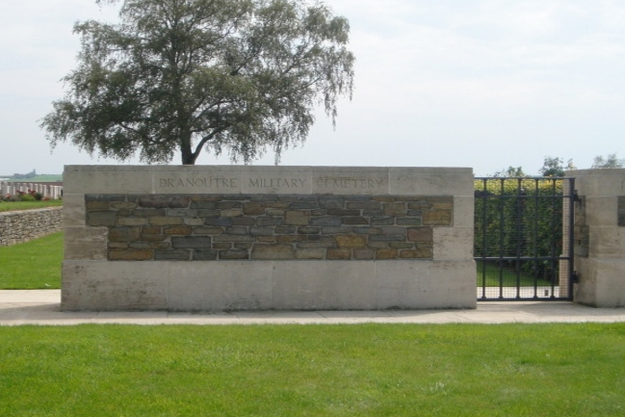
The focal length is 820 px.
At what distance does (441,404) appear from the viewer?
5.29 m

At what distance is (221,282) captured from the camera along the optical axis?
9.79m

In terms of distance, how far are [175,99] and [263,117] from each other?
14.0 ft

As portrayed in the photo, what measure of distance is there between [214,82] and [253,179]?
2674 cm

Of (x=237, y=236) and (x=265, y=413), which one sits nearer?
(x=265, y=413)

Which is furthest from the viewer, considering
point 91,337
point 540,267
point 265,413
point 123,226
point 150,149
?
point 150,149

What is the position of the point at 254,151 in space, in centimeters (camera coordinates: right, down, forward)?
(-274, -269, 3861)

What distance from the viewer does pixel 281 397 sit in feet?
17.7

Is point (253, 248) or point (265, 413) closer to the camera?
point (265, 413)

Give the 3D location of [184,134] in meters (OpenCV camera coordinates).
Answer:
(-5.87, -3.40, 37.29)

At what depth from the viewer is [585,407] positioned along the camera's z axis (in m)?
5.27

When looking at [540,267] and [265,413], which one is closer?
[265,413]

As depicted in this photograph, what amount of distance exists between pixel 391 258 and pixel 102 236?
351cm

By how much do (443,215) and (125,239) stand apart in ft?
12.7

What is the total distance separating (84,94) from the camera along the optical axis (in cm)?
3751

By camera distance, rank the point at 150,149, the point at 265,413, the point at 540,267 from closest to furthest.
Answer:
the point at 265,413 < the point at 540,267 < the point at 150,149

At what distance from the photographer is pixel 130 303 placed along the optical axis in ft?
31.7

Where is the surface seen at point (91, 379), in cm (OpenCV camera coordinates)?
(-157, 122, 573)

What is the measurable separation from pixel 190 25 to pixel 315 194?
30447mm

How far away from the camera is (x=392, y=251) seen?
33.2 feet

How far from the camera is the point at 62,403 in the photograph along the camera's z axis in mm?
5134

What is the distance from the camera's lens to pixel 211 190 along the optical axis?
9740mm

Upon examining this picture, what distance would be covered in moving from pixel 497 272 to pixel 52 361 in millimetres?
12558
